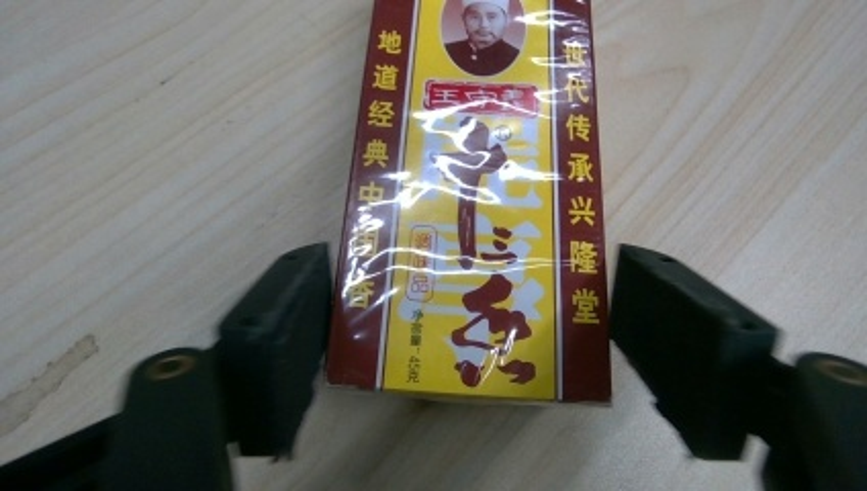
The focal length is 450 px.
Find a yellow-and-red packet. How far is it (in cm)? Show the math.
Pixel: (471, 305)
Edge pixels: (348, 200), (600, 200)
Span in pixels = 600 - 348 = 252 px
True span ≈ 5.8 cm
Distance = focal length × true span / span in pixels = 450 × 5.8 / 252 = 10.4 cm
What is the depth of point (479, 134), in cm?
10.7
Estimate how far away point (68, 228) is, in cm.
12.5
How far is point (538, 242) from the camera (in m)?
0.10
